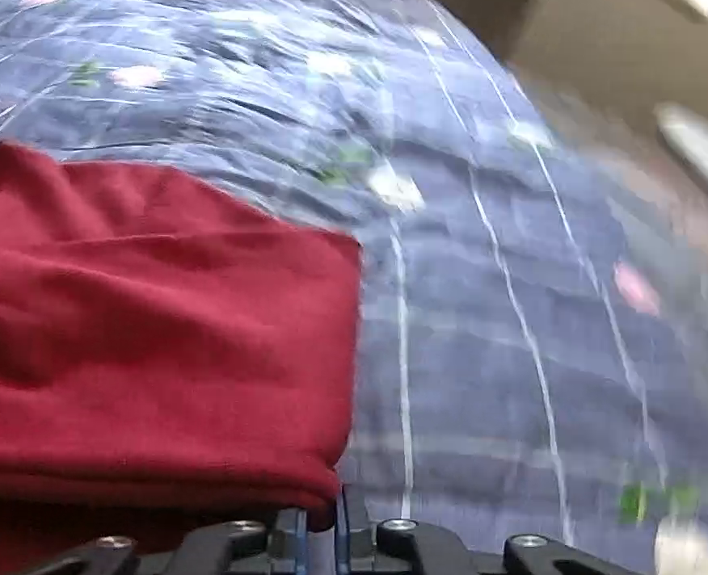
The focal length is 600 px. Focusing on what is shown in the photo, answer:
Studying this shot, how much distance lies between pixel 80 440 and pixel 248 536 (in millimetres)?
78

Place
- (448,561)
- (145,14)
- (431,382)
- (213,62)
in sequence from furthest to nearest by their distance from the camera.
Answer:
(145,14), (213,62), (431,382), (448,561)

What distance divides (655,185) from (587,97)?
0.84 m

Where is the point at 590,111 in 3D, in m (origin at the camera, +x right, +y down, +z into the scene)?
(0.439, -0.336, 1.026)

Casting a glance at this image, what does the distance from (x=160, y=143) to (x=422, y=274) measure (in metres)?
0.17

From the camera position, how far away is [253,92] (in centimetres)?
43.4

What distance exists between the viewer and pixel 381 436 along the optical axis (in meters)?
0.21

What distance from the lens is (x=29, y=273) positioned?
0.615ft

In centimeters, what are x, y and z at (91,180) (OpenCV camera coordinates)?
(-12.4, -5.4, 26.6)

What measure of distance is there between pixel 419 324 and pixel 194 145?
0.17 meters

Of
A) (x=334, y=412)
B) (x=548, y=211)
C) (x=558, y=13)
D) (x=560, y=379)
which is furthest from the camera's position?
(x=558, y=13)

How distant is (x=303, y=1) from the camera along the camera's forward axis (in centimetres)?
74.3

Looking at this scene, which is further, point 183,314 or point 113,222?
point 113,222

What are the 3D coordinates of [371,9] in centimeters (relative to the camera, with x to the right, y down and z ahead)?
(2.9, -40.3, 80.1)

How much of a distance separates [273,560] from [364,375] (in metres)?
0.14

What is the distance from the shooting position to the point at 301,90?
470 mm

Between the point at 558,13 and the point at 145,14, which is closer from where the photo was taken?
the point at 145,14

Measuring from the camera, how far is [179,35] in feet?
1.81

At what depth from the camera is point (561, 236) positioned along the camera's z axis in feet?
1.28

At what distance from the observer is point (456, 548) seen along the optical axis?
86mm

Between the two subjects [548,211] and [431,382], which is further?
[548,211]

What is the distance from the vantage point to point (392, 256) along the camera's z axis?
302 millimetres

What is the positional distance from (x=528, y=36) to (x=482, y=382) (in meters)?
1.42
